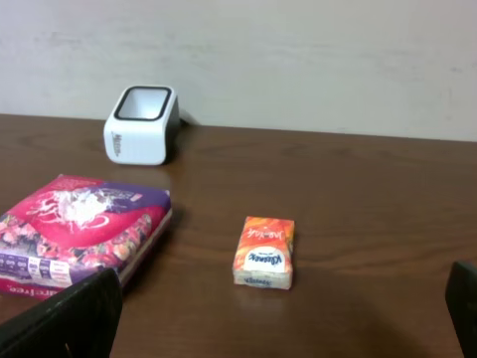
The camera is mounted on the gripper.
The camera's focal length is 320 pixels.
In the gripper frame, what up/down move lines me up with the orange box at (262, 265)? 11.8 centimeters down
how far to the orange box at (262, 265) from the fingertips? 19.7 centimeters
